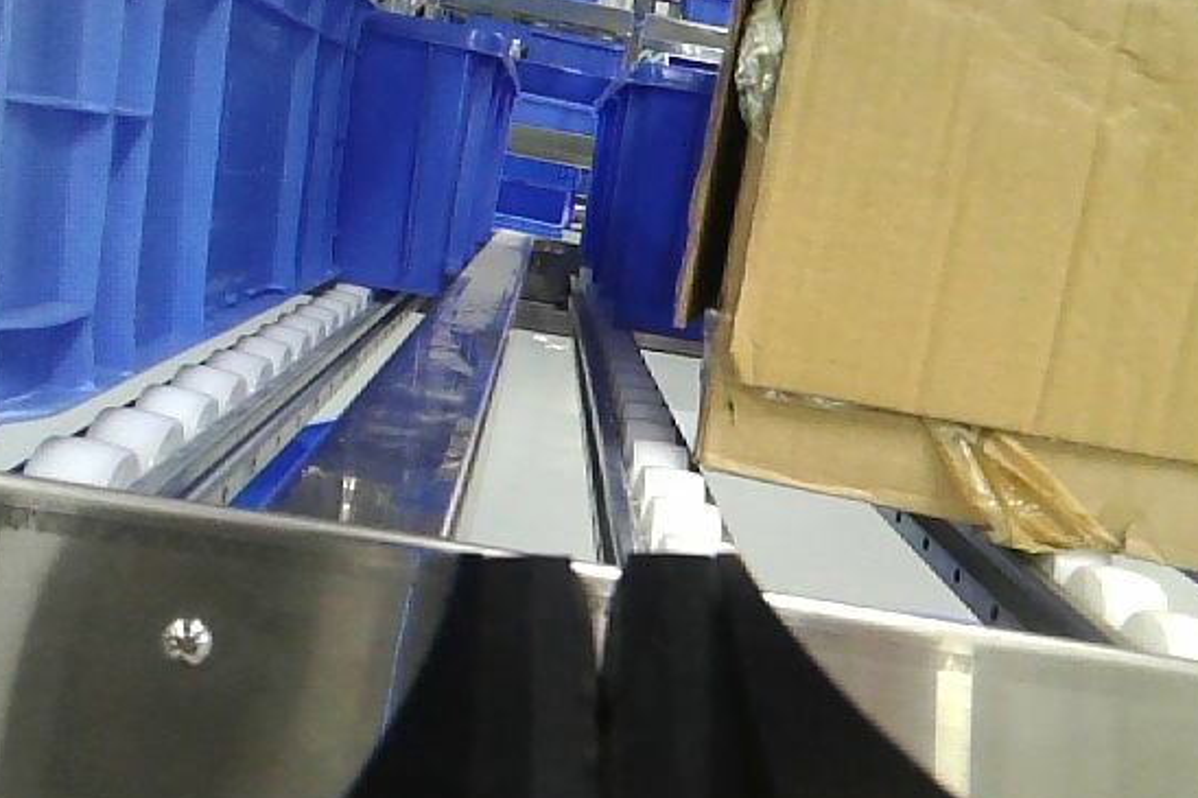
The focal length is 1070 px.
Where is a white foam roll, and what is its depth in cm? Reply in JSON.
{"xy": [71, 460], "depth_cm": 27.5}
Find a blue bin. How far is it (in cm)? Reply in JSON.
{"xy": [436, 84], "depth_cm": 69.5}
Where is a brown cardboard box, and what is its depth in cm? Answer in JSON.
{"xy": [1008, 215], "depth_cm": 36.3}
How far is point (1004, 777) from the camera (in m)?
0.231
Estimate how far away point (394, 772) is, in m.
0.080
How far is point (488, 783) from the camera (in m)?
0.077
